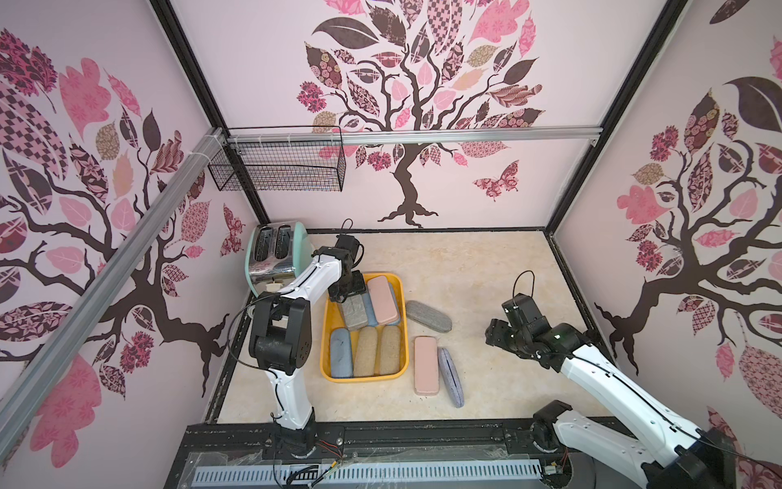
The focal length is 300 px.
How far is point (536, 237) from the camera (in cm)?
122.3
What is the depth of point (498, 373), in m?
0.87
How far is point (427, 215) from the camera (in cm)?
124.1
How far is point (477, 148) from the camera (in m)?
1.02
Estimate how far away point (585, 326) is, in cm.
96.4
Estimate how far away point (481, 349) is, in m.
0.91
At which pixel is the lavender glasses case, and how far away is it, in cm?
(449, 370), 81.2 cm
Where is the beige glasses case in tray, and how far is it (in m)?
(389, 351), 0.868 m
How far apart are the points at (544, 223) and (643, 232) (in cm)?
46.2
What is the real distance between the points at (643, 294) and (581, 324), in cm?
20.4
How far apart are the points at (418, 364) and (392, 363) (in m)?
0.07
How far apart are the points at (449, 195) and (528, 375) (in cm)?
69.4
